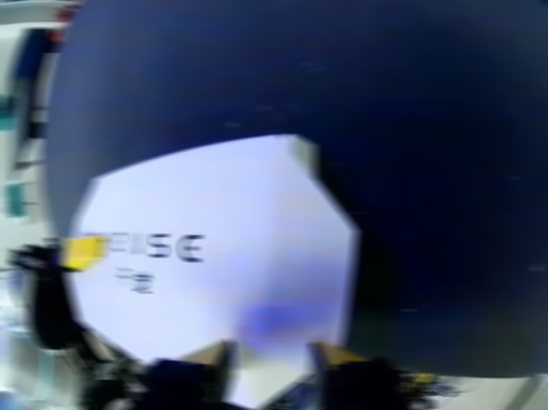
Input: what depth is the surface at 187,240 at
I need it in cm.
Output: approx. 13.2 centimetres
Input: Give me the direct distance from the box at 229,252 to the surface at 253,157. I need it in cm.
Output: approx. 5.2 centimetres
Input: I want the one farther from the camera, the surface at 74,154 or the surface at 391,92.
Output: the surface at 74,154
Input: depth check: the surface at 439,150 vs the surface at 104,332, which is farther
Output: the surface at 104,332
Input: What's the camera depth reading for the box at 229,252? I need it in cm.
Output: approx. 12.1 centimetres
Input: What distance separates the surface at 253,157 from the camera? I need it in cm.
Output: approx. 12.7 centimetres
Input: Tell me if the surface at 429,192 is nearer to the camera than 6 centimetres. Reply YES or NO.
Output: NO
